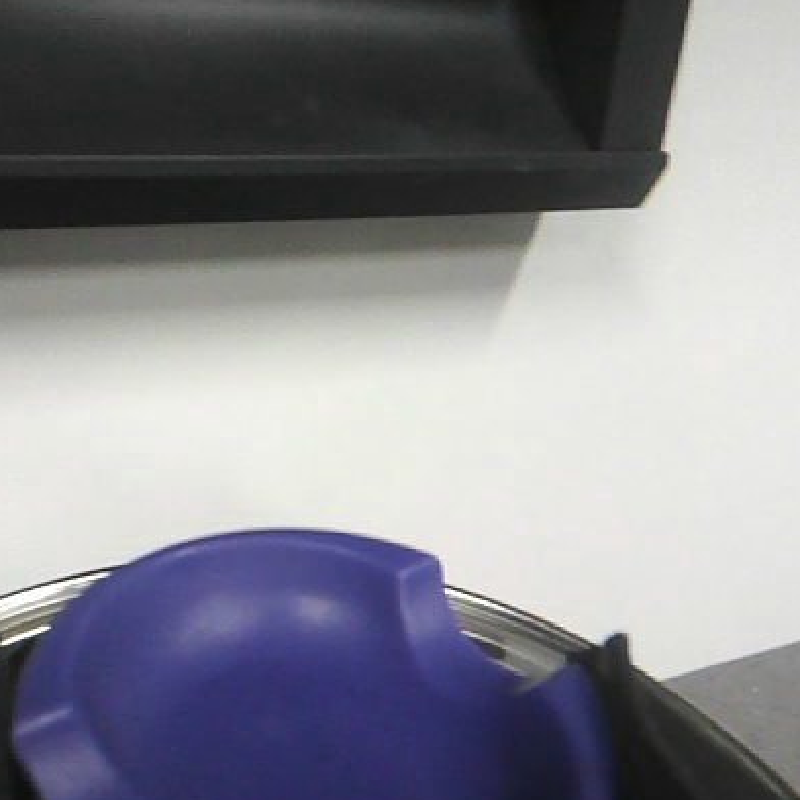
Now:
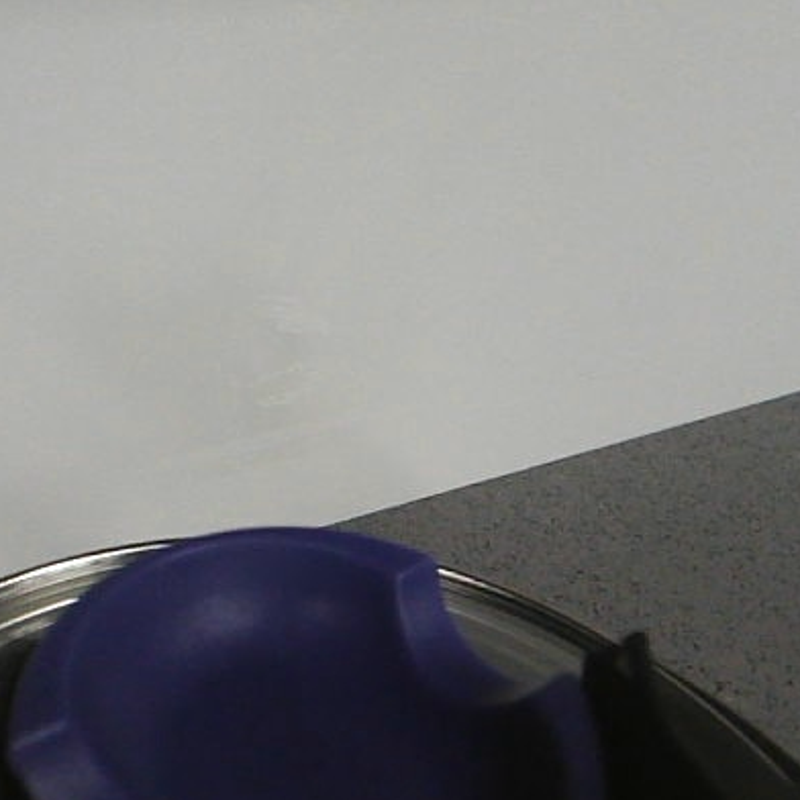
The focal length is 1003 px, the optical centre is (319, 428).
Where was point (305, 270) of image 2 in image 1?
hidden
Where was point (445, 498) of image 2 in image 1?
hidden
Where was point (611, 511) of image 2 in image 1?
hidden
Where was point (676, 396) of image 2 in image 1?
[650, 661]
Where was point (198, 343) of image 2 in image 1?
hidden
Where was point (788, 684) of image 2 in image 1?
out of view
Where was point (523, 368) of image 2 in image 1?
hidden
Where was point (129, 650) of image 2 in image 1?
on the gripper
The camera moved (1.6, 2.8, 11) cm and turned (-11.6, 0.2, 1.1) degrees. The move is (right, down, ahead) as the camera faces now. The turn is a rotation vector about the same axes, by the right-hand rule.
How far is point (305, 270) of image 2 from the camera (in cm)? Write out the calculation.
In image 1: hidden, so can't triangulate
Depth ≈ 39.4 cm
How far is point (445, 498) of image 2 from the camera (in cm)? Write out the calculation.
In image 1: hidden, so can't triangulate
Depth ≈ 46.1 cm
